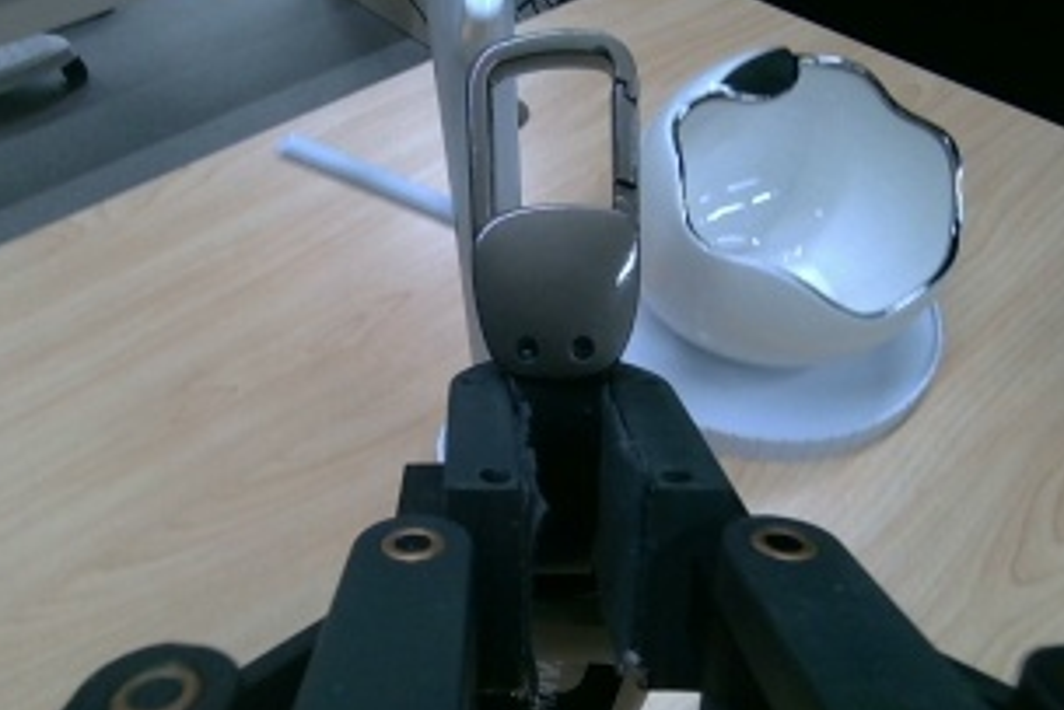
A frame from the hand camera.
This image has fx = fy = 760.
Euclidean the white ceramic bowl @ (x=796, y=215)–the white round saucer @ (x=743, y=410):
4.1 inches
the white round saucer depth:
12.5 inches
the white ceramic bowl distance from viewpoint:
13.9 inches
